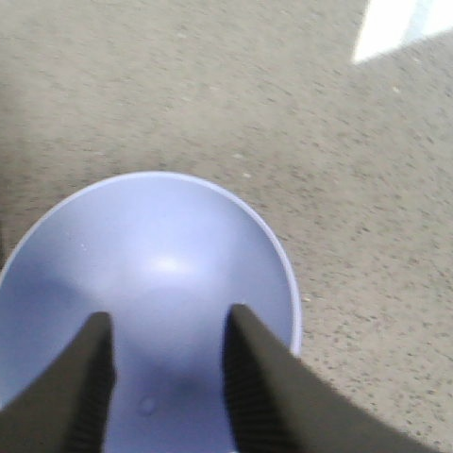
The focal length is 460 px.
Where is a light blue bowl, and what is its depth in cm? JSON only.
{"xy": [157, 249], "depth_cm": 28.6}
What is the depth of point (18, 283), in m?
0.242
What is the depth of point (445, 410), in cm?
24.5
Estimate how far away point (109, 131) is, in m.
0.351
